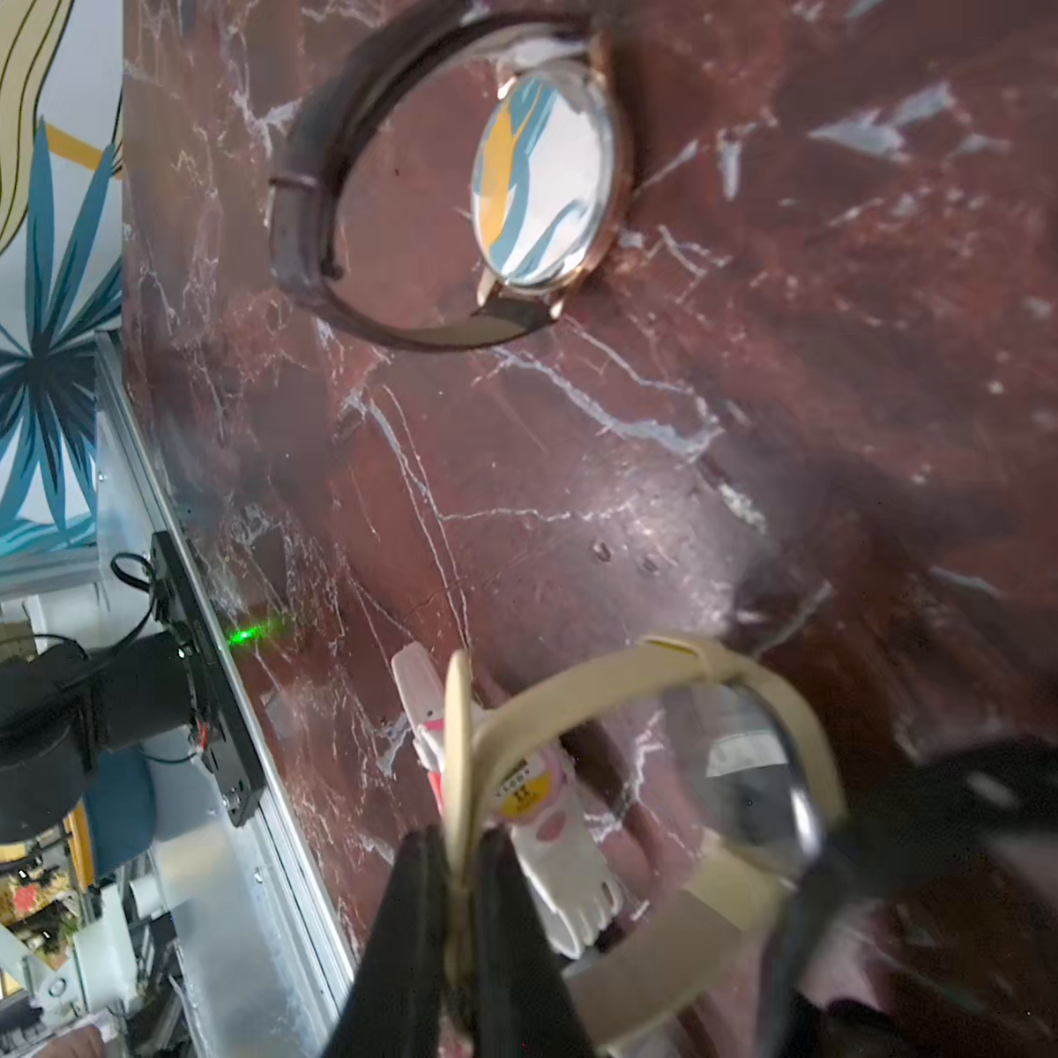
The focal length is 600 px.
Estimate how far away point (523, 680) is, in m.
0.17
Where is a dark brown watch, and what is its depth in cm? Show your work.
Position in the image: (550, 178)
Edges: (283, 153), (628, 201)
Size in the image = √((628 − 283)² + (201 − 153)²) = 348 px
Actual size ≈ 6.3 cm
Depth = focal length × actual size ÷ size in the image = 600 × 6.3 ÷ 348 = 10.9 cm
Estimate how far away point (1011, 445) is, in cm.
8.0
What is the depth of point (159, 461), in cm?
43.9
